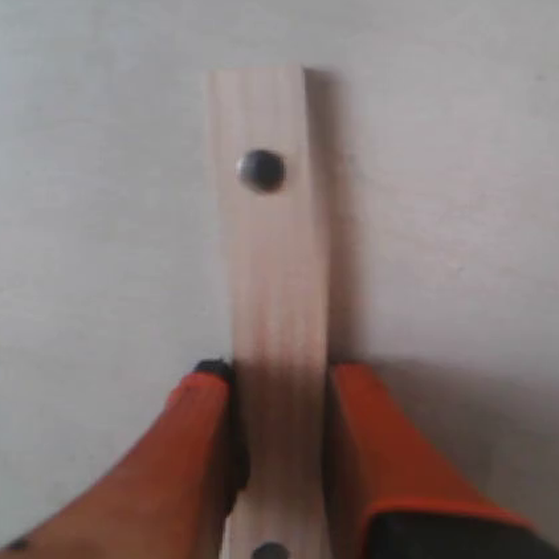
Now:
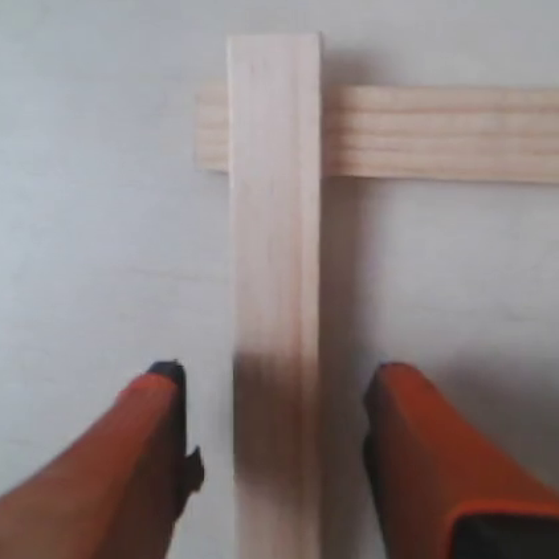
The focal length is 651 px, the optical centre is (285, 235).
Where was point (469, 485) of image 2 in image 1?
on the gripper
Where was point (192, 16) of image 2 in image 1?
out of view
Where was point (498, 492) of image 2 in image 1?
on the gripper
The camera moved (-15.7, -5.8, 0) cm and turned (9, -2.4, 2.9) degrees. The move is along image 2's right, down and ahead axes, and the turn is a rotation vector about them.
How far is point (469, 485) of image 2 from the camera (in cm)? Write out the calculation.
In image 1: it moves with the camera, so can't triangulate
Depth ≈ 7.8 cm
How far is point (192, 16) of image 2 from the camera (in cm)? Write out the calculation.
In image 1: out of view, so can't triangulate
Depth ≈ 13.4 cm
